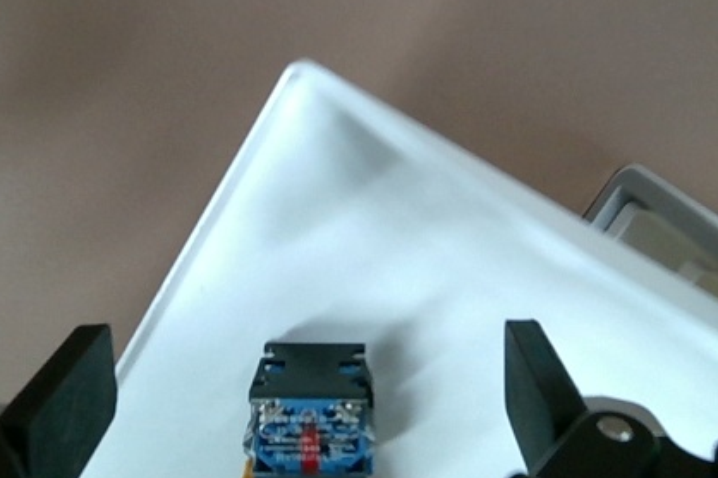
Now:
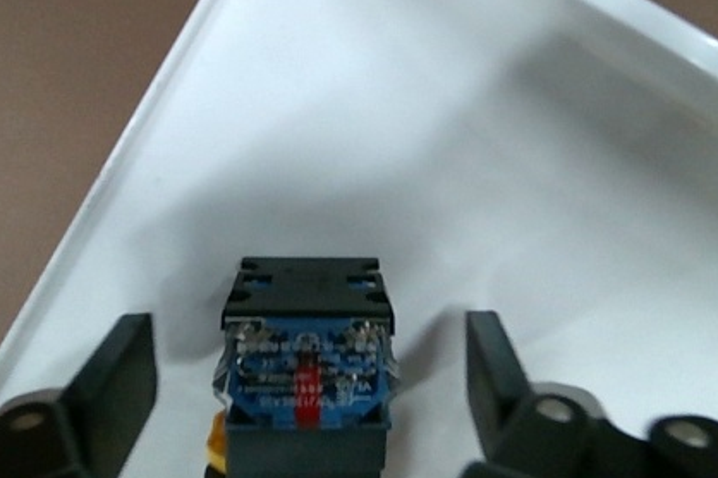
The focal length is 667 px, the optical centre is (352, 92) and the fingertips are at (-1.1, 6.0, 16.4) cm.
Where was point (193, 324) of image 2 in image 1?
[227, 402]
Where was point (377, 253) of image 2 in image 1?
[364, 340]
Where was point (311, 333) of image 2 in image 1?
[311, 409]
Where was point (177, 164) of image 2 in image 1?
[214, 279]
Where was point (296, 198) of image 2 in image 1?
[303, 302]
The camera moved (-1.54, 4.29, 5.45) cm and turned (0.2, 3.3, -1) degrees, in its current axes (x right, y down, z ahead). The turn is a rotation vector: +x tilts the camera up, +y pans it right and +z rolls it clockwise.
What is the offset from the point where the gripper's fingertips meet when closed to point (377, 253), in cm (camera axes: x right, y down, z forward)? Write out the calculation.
In image 1: (364, 340)
Lens distortion: small
With the camera's turn undone = (364, 340) rotated by (-0.2, -3.3, 1) degrees = (321, 343)
Parallax in y = 343 - 253 = 90 px
Pixels from centre = 343 - 92 = 251 px
Depth = (focal length * move down - pixels from centre * move ahead) / parallax = (667 * 4.29 - 251 * 5.45) / 90 = (2861.43 - 1367.95) / 90 = 1493.48 / 90 = 16.6 cm
Right of the camera = (x - centre x) * depth / focal length = (377 - 352) * 16.6 / 667 = 0.6 cm
Down from the camera = (y - centre y) * depth / focal length = (253 - 92) * 16.6 / 667 = 4.0 cm
Offset = (right, down, depth) - fingertips = (0.6, 4.0, 16.6) - (-1.1, 6.0, 16.4) = (1.7, -2.0, 0.2) cm
Would closing now pinch that exact spot? no
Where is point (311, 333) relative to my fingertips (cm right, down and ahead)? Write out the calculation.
In image 1: (311, 409)
Lens distortion: small
With the camera's turn undone = (311, 409) rotated by (-0.2, -3.3, 1) degrees = (267, 412)
Parallax in y = 412 - 333 = 79 px
Pixels from centre = 412 - 92 = 320 px
Depth = (focal length * move down - pixels from centre * move ahead) / parallax = (667 * 4.29 - 320 * 5.45) / 79 = (2861.43 - 1744) / 79 = 1117.43 / 79 = 14.1 cm
Right of the camera = (x - centre x) * depth / focal length = (311 - 352) * 14.1 / 667 = -0.9 cm
Down from the camera = (y - centre y) * depth / focal length = (333 - 92) * 14.1 / 667 = 5.1 cm
Offset = (right, down, depth) - fingertips = (-0.9, 5.1, 14.1) - (-1.1, 6.0, 16.4) = (0.2, -0.9, -2.3) cm
Would closing now pinch that exact spot? maybe
